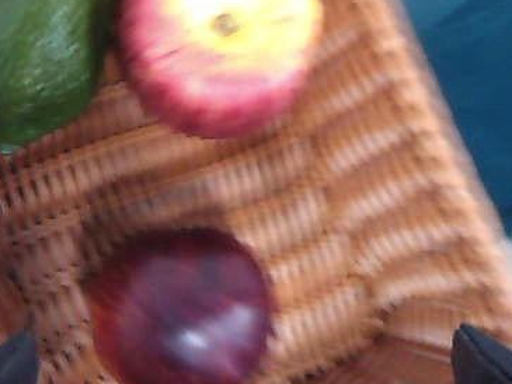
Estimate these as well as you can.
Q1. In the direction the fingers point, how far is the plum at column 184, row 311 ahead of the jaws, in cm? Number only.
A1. 6

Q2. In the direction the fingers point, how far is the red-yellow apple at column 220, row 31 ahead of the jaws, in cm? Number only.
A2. 11

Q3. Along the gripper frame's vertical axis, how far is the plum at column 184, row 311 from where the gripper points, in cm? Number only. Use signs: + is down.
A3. 3

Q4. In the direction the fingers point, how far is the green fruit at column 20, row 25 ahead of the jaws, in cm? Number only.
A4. 11

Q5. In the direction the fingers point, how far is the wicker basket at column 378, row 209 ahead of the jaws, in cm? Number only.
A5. 13

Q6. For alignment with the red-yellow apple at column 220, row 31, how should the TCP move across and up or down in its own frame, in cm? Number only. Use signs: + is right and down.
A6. -1, -5

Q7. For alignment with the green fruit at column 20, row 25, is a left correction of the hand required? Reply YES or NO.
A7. YES

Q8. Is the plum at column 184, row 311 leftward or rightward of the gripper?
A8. left

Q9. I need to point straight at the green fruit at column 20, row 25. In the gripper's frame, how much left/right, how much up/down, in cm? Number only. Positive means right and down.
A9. -7, -5

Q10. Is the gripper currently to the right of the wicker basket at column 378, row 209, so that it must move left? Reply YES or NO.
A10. NO

